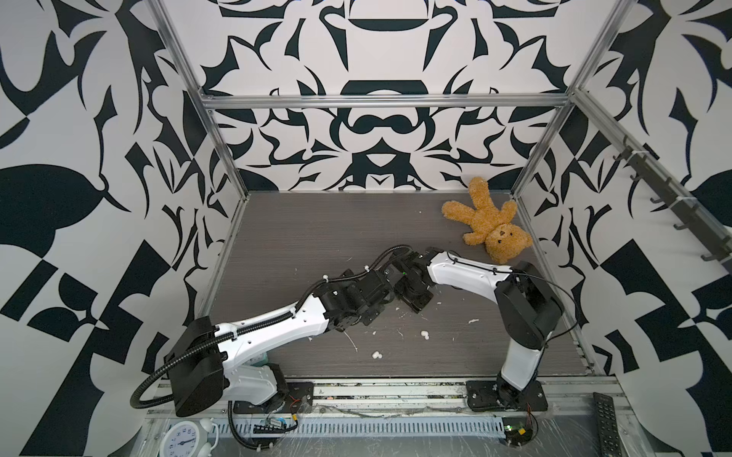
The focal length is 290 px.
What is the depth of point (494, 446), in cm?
69.7
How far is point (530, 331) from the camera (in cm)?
48.5
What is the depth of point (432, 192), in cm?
128.5
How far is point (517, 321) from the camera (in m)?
0.498
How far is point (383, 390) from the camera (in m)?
0.777
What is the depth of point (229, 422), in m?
0.710
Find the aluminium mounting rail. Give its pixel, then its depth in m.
(356, 395), 0.772 m
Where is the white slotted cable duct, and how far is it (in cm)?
(455, 426), 72.3 cm
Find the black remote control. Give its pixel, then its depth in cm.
(609, 445), 68.6 cm
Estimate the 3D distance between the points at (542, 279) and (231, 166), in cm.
111.0
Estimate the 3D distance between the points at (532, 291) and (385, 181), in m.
0.807
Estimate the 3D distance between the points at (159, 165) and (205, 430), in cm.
68.3
